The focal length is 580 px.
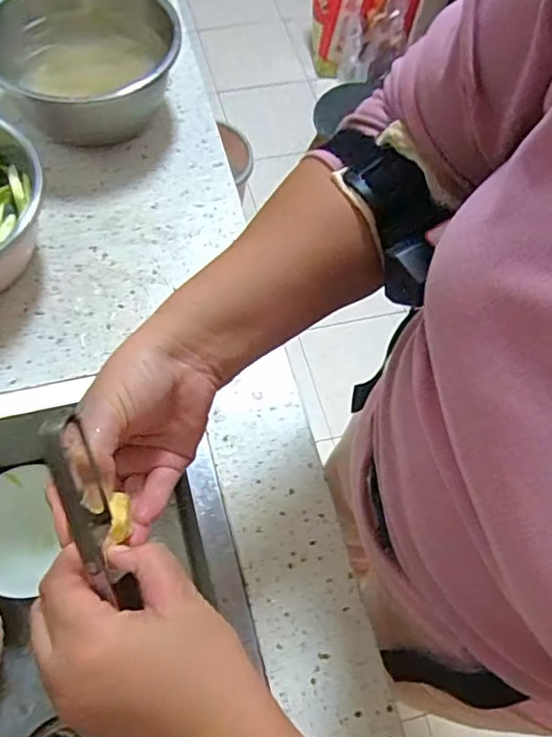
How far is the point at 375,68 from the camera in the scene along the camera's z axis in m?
1.77

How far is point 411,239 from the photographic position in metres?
0.34

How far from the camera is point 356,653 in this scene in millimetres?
458

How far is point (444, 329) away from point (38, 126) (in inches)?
23.77

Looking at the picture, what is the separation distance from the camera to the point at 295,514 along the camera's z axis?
0.50m

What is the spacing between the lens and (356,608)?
475mm

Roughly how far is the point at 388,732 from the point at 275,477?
0.22 meters

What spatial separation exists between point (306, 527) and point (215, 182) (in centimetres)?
39.6

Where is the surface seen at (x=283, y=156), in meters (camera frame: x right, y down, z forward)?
(0.011, -0.618, 1.795)

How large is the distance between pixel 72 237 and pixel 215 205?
158 millimetres

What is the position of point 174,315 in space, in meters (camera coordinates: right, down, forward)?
(-0.058, -0.027, 0.324)

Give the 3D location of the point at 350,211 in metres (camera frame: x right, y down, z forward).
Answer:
(0.039, -0.085, 0.335)

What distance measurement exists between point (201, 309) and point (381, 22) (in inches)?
69.11

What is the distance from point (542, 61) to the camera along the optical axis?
0.24 meters

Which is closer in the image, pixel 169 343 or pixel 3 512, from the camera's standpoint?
pixel 169 343

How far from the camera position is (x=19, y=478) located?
0.61m

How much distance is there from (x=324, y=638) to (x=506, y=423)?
0.31 m

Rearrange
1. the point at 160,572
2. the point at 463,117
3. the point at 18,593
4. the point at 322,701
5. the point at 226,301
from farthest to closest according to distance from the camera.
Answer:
the point at 18,593, the point at 322,701, the point at 226,301, the point at 463,117, the point at 160,572

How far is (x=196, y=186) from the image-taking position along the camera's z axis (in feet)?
2.18

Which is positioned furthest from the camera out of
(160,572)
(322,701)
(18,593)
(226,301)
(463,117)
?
(18,593)

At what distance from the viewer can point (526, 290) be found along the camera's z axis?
0.22 m

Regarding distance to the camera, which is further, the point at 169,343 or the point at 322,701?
the point at 322,701

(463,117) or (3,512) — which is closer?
(463,117)
